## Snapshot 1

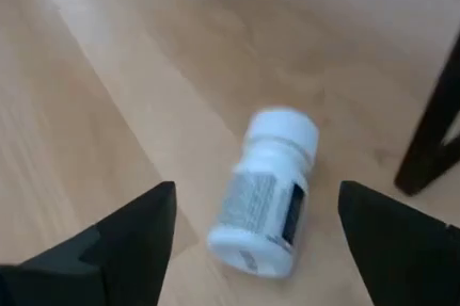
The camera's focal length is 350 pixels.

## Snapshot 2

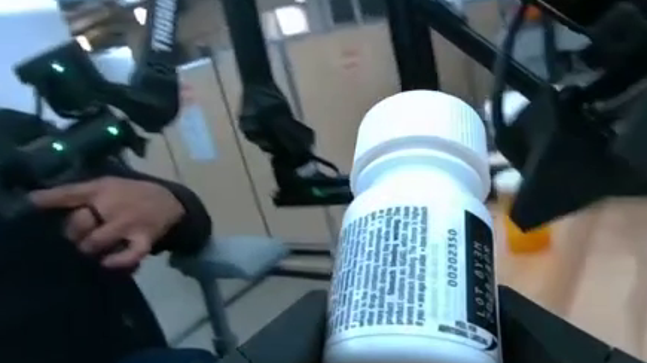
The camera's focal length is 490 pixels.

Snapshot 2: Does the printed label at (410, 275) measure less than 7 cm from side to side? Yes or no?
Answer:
Yes.
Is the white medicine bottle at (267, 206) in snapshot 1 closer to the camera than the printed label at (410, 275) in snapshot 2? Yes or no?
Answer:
No.
